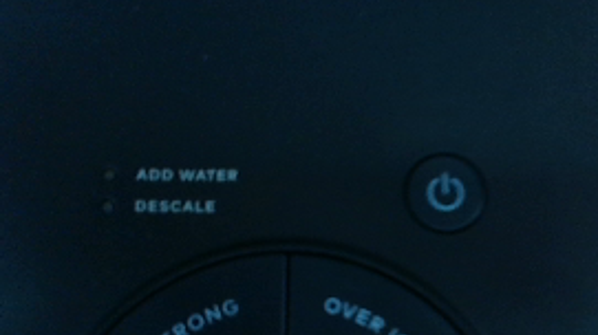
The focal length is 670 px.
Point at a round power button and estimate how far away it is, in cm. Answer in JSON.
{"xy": [444, 186], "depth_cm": 10.2}
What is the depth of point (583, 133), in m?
0.10
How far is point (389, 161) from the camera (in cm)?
10.3
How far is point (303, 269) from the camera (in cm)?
9.8
